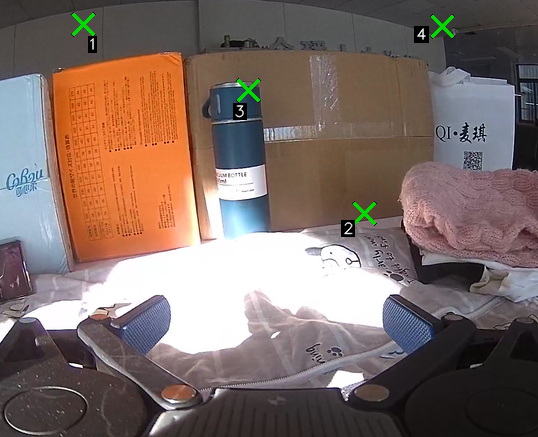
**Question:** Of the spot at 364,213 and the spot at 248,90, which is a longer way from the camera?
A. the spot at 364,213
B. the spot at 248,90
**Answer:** A

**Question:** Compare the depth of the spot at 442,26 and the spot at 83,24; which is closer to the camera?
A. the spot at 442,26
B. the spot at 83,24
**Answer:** B

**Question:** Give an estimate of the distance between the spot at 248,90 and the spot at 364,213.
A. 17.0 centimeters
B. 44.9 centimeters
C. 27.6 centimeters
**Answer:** C

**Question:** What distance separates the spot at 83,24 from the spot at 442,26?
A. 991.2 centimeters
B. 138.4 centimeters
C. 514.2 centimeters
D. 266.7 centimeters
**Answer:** C

